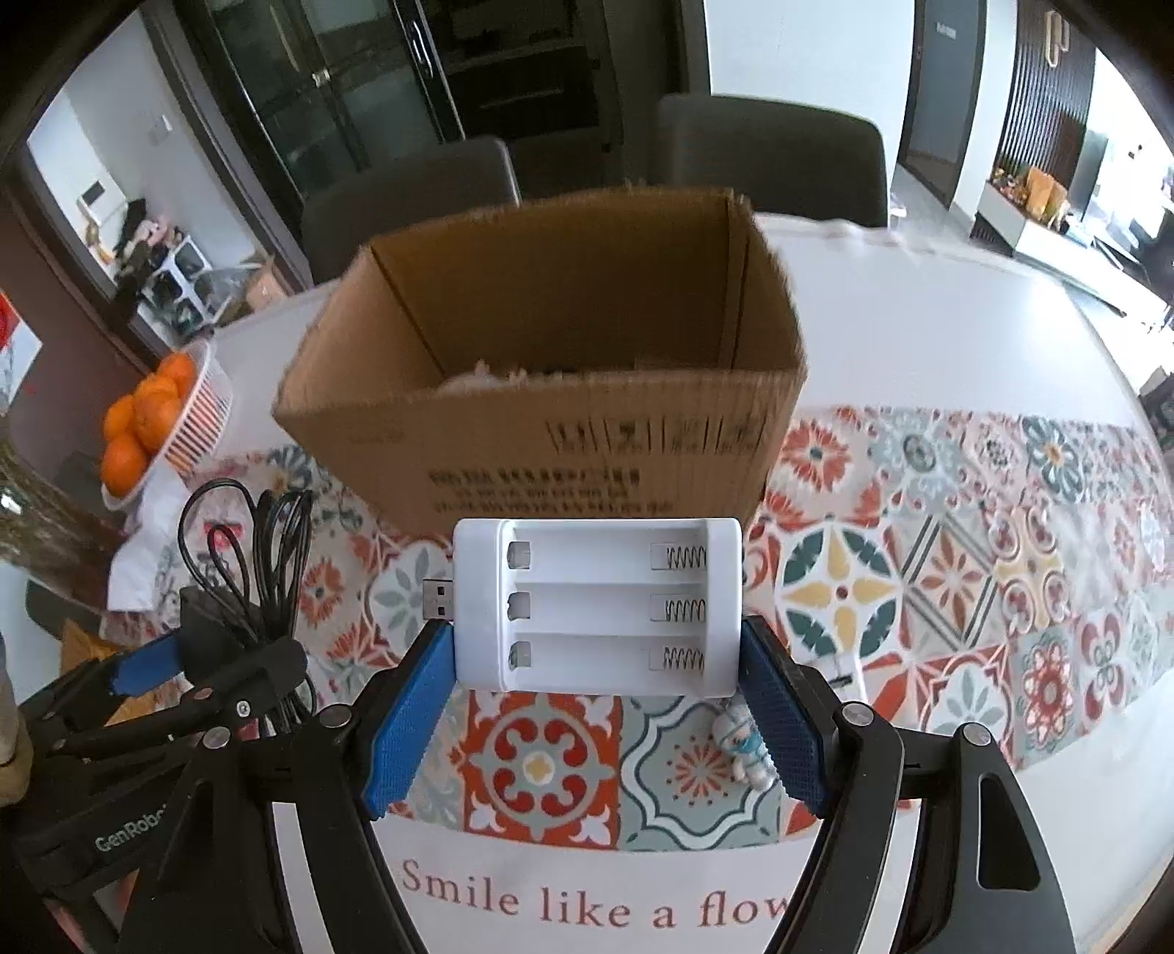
Prompt: Along the viewing direction, how far away is the small blue-white figurine (centimetres)? No need to be exact. Just the number.
Response: 20

Prompt: Along the viewing direction, how far away is the patterned cloth (centimetres)? No need to be exact. Just the number.
Response: 24

Prompt: Along the viewing direction, how far away is the white battery charger (centimetres)? No need to be exact. Just the number.
Response: 11

Prompt: How wide is the white battery charger, for grasping purposes (centimetres)? No need to be exact. Just the number.
Response: 5

